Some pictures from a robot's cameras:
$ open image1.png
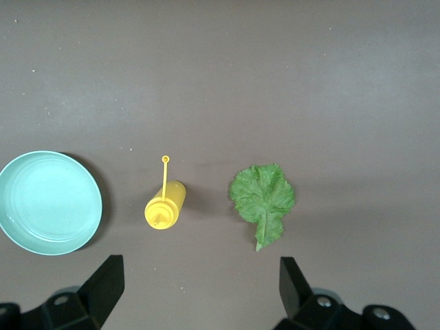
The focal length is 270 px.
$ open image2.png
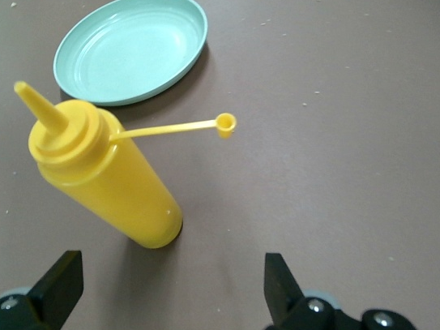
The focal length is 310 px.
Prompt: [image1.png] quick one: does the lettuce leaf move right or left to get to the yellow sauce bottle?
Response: left

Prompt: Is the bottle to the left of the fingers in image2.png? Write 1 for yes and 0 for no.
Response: 1

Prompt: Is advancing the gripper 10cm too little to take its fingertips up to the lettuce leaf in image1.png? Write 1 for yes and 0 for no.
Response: 1

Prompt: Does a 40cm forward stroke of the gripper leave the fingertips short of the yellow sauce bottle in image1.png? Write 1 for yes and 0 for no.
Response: 0

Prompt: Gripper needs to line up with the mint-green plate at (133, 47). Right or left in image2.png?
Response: left

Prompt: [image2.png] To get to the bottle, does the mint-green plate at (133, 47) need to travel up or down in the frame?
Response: down

